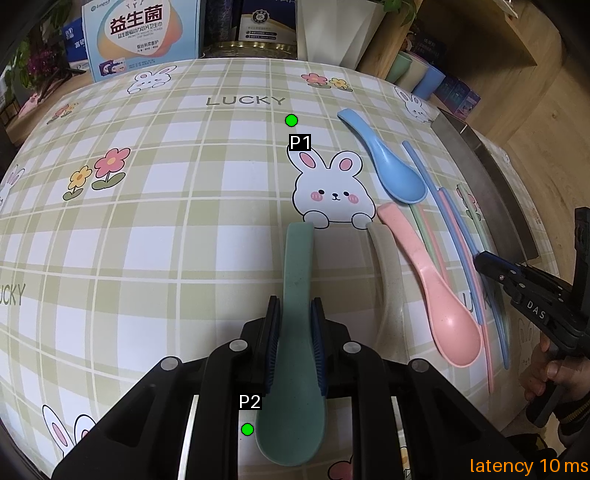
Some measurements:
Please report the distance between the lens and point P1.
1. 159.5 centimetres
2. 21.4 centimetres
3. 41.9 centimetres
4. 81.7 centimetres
2.
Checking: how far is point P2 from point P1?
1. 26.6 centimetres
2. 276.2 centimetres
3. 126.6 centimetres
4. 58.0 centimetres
1.
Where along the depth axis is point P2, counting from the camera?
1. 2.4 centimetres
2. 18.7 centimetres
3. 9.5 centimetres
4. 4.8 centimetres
3.
